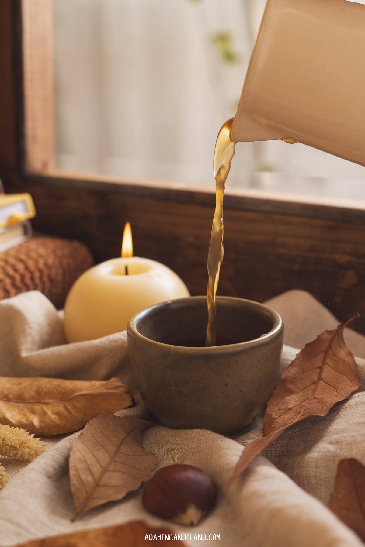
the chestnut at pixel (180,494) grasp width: 3.3 centimetres.
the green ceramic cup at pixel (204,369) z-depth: 38.3 centimetres.
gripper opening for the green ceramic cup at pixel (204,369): 7.6 centimetres.
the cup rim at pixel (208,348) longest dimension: 8.0 centimetres.
